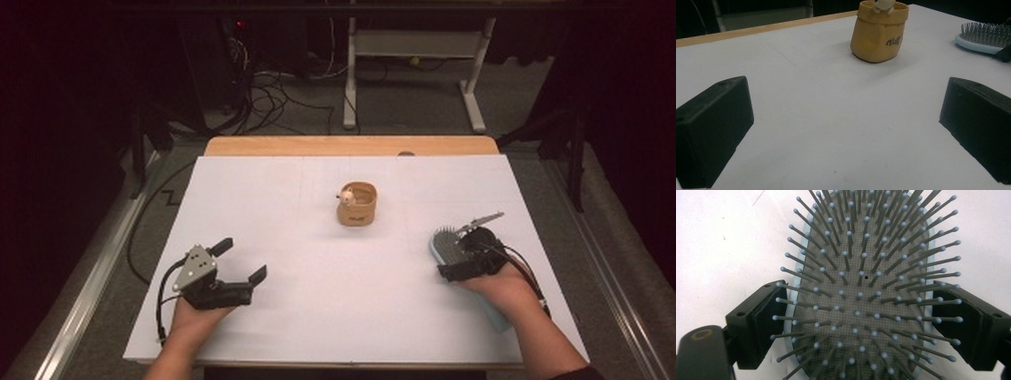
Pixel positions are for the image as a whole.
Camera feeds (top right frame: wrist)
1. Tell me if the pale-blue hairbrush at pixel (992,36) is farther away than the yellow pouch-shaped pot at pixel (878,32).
yes
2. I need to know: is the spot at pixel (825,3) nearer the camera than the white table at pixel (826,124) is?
no
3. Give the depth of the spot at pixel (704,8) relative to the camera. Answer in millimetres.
That's 1324 mm.
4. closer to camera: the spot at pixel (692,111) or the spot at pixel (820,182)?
The spot at pixel (692,111), I think.
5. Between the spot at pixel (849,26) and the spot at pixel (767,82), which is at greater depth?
The spot at pixel (849,26).
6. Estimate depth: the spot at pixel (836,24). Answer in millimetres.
Approximately 461 mm.
